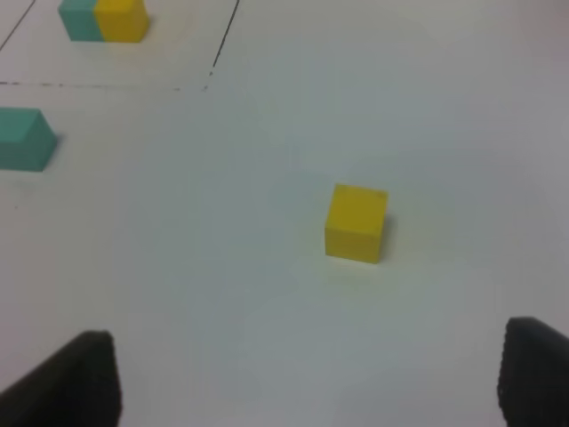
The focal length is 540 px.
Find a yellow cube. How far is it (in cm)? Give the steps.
Position in the image: (356, 213)
Opposite edges: (350, 258), (360, 187)
Size in pixels = sqrt((360 - 350)^2 + (258 - 187)^2) = 72 px
Real size ≈ 5.4 cm
Depth = focal length * real size / size in pixels = 540 * 5.4 / 72 = 40.5 cm
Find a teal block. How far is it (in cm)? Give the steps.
Position in the image: (28, 141)
Opposite edges: (28, 108), (28, 170)
Size in pixels = 170 - 108 = 62 px
Real size ≈ 5.3 cm
Depth = focal length * real size / size in pixels = 540 * 5.3 / 62 = 46.2 cm
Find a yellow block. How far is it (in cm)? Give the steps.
Position in the image: (123, 21)
Opposite edges: (97, 21), (148, 21)
Size in pixels = 148 - 97 = 51 px
Real size ≈ 5.5 cm
Depth = focal length * real size / size in pixels = 540 * 5.5 / 51 = 58.2 cm
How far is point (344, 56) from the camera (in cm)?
56.6
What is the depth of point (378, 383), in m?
0.352
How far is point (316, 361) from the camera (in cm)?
36.3
